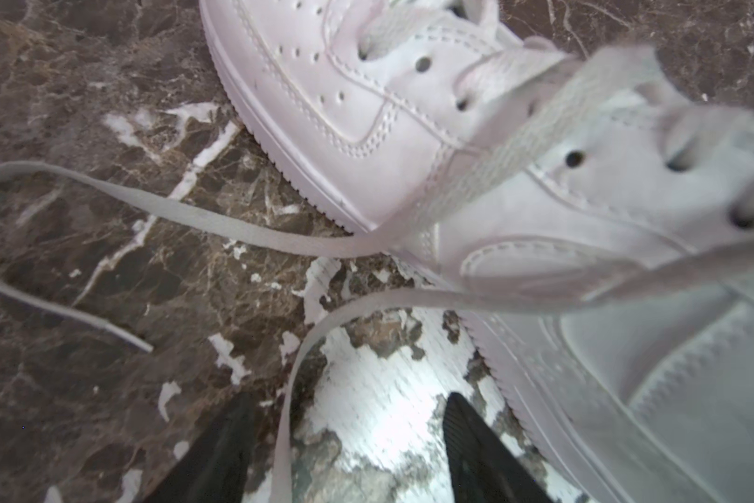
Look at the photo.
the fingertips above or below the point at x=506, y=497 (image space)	Above.
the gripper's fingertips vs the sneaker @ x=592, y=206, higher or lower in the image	Lower.
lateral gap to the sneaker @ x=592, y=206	Right 51 mm.
